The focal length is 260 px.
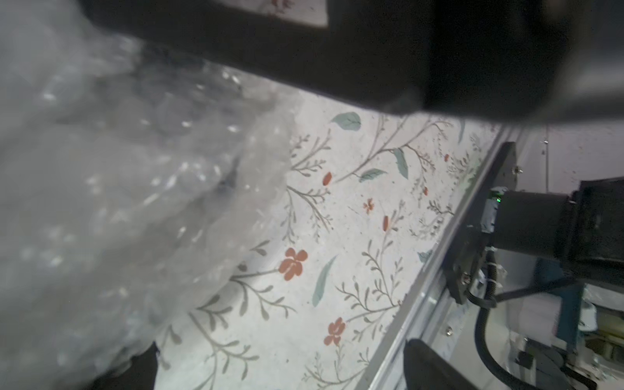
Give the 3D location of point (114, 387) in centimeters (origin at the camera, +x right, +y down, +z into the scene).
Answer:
(-5.4, 4.9, 6.5)

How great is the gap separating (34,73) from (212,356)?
11.1 cm

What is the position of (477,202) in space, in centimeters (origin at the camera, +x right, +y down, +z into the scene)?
(17.7, 0.8, 29.8)

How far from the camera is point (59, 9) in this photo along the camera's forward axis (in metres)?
0.062

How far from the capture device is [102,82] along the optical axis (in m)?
0.070

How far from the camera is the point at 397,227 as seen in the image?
0.206 metres

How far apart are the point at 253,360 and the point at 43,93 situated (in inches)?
5.00

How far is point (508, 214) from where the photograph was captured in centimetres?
29.6

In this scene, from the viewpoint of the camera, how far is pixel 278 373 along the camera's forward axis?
13.7 cm

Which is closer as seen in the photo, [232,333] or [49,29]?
[49,29]

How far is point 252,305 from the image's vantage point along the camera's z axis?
124mm

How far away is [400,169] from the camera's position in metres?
0.203

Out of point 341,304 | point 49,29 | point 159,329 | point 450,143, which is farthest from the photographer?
point 450,143

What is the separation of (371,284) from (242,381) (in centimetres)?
10.5

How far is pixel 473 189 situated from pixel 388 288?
16.2cm

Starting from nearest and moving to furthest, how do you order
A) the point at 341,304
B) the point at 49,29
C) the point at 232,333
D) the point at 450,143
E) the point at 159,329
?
the point at 49,29 → the point at 159,329 → the point at 232,333 → the point at 341,304 → the point at 450,143

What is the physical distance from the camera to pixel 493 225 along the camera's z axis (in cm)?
30.2

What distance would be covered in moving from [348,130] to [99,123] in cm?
12.4

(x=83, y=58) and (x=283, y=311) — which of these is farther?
(x=283, y=311)

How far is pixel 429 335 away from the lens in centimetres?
25.3

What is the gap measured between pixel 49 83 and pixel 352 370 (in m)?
0.209

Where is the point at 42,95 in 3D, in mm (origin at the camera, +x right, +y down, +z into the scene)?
(-70, -24, 62)

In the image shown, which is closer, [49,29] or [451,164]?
[49,29]
